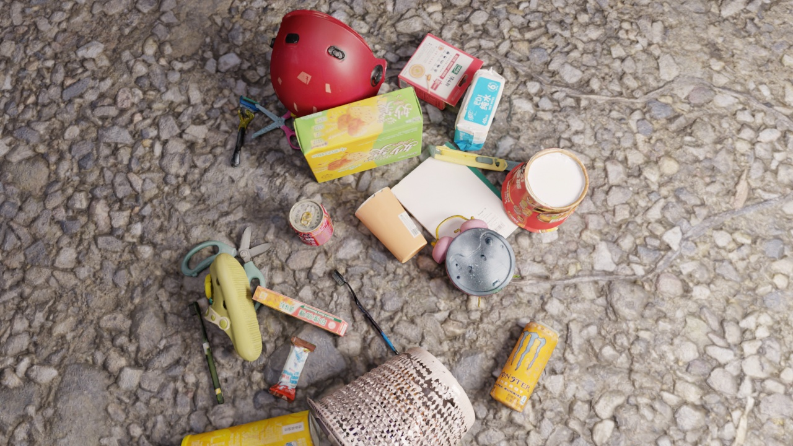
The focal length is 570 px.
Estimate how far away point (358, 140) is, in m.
0.971
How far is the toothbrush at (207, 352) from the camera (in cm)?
99.2
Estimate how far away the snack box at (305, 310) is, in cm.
97.0
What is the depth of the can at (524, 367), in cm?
94.1
